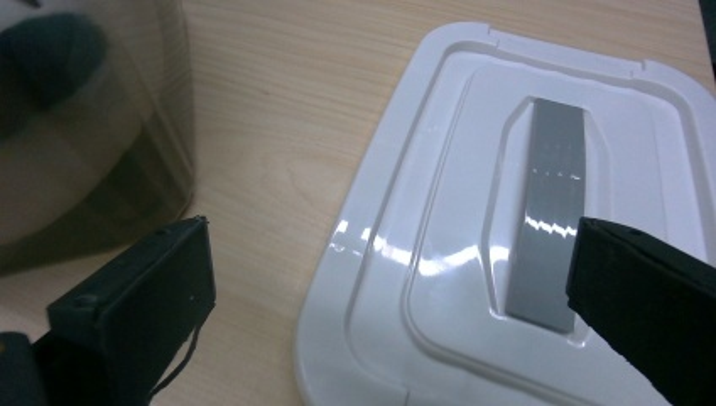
Given the surface at <402, 318> and the surface at <318, 168>, return the one closer to the camera. Reply in plain English.

Measured from the camera, the closer of the surface at <402, 318> and the surface at <318, 168> is the surface at <402, 318>.

Please report the distance between the lens and the surface at <218, 120>. Reply in plain English.

Seen from the camera, the surface at <218, 120> lies at a depth of 20.2 centimetres.

Could you estimate how far the surface at <659, 114> is from the camera? Reply in plain English.

Relative to the camera, the surface at <659, 114> sits at a depth of 20.3 centimetres.

Depth comparison between the surface at <149, 378> and the surface at <453, 224>: which is farther? Reply in plain English.

Comparing how far the surface at <149, 378> and the surface at <453, 224> are from the camera, the farther is the surface at <453, 224>.

